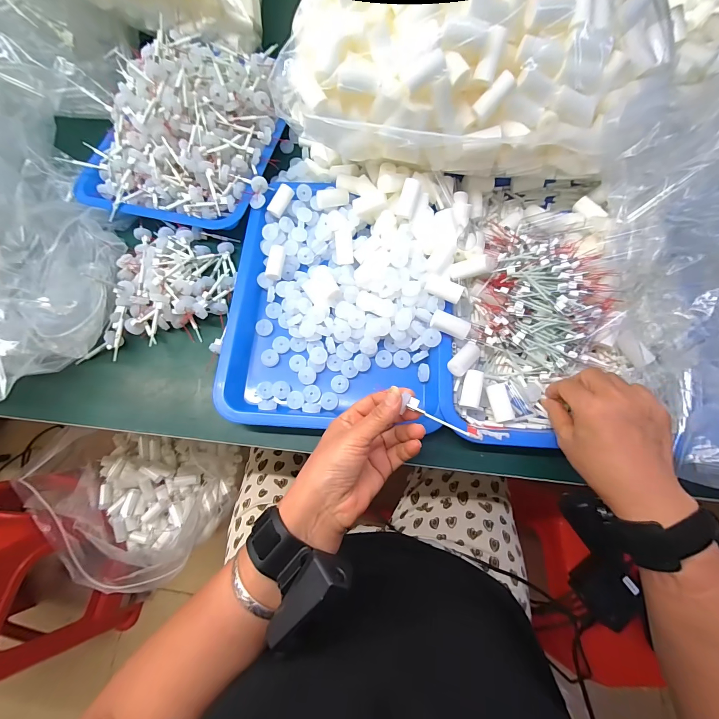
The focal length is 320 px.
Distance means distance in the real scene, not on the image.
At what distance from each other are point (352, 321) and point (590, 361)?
10.71 inches

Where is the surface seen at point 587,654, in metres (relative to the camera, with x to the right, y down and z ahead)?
(0.350, 0.453, 0.499)

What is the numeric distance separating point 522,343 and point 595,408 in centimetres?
10.4

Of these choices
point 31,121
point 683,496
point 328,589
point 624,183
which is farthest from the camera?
point 31,121

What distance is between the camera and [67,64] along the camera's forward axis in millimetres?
469

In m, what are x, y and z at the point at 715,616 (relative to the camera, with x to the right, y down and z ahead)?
(0.252, 0.182, 0.229)

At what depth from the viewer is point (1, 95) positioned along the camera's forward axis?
17.16 inches

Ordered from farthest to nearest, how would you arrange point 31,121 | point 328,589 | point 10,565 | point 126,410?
1. point 10,565
2. point 31,121
3. point 126,410
4. point 328,589

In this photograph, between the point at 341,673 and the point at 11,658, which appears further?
the point at 11,658

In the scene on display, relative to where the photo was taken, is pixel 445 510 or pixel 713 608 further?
pixel 445 510

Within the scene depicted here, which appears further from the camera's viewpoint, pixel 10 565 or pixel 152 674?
pixel 10 565

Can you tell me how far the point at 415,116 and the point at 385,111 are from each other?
0.031 metres

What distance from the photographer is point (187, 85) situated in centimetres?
40.4

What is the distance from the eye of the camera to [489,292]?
14.64 inches

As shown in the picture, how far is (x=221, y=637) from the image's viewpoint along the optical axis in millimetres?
233

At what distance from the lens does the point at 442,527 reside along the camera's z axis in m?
0.498

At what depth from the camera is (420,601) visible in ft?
1.027

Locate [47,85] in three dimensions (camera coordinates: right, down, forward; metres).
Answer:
(-0.443, -0.389, 0.461)

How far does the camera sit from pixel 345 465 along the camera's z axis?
0.260 m

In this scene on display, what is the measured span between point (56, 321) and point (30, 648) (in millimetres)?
812

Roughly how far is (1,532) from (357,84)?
972 millimetres

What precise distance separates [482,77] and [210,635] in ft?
1.740

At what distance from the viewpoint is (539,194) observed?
45.9 cm
